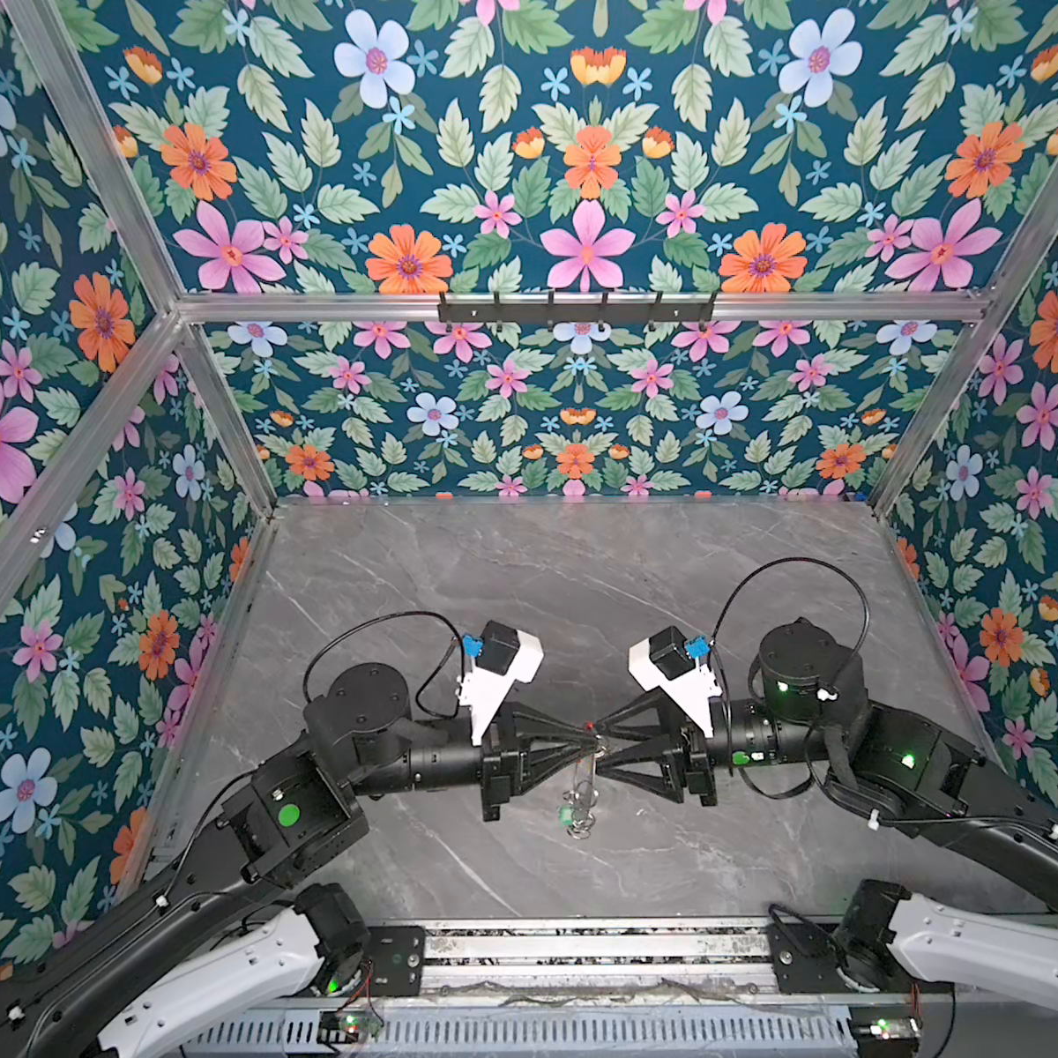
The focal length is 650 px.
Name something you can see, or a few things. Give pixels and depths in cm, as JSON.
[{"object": "black hook rail", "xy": [548, 309], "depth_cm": 94.1}, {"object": "aluminium base rail", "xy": [674, 988], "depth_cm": 73.7}]
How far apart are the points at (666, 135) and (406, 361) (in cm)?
48.7
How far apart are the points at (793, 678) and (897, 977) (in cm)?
41.9
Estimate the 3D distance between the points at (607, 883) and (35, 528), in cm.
76.8
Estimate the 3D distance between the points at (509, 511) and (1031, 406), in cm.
81.7
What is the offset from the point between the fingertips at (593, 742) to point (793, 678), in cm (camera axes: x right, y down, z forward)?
14.0, -7.0, -8.0
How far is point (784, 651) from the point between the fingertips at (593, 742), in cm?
17.6
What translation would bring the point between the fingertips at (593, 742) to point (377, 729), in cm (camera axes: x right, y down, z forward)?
-15.9, -3.9, -10.6
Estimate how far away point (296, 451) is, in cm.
118.4
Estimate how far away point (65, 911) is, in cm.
76.9
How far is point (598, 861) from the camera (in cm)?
83.3
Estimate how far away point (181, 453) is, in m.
1.010
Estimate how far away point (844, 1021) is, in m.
0.720
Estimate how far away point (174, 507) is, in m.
0.995
